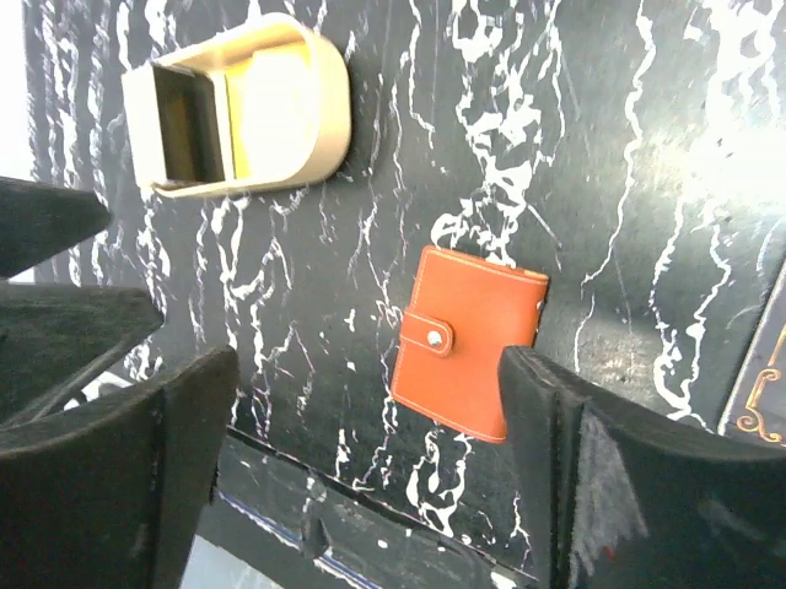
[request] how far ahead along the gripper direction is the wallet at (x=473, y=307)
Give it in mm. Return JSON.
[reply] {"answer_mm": 92}
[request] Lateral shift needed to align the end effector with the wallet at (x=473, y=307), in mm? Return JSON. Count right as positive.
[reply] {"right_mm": 56}
